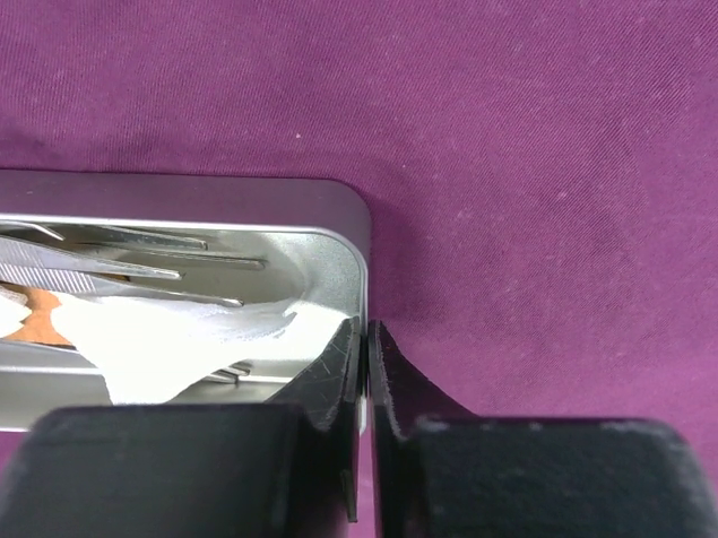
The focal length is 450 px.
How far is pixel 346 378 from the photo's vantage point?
96mm

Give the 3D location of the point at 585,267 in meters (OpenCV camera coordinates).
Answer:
(0.073, -0.001, 0.141)

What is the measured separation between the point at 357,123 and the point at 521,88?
43mm

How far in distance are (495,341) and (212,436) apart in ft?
0.46

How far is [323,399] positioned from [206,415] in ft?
0.16

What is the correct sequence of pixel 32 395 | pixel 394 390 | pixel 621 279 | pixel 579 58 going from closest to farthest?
pixel 394 390, pixel 579 58, pixel 621 279, pixel 32 395

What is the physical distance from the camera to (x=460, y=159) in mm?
125

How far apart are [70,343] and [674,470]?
18.6 cm

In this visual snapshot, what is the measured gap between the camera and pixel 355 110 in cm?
11.9

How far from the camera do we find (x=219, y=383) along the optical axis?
17.7 cm

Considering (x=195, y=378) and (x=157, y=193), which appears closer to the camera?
(x=157, y=193)

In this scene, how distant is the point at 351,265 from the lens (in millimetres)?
140

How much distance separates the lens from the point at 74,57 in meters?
0.12

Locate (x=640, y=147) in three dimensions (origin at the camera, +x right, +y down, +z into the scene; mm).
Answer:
(77, -33, 119)

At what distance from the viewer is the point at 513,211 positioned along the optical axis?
0.13 meters

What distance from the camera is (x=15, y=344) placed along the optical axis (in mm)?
174

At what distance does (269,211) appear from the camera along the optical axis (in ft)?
0.38

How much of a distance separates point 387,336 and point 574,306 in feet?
0.23

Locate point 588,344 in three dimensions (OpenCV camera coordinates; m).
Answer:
(0.083, 0.027, 0.158)

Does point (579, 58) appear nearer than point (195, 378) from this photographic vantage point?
Yes

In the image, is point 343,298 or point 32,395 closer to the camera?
point 343,298

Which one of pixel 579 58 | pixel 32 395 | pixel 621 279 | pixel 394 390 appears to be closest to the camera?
pixel 394 390

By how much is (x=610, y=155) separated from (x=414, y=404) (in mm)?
92
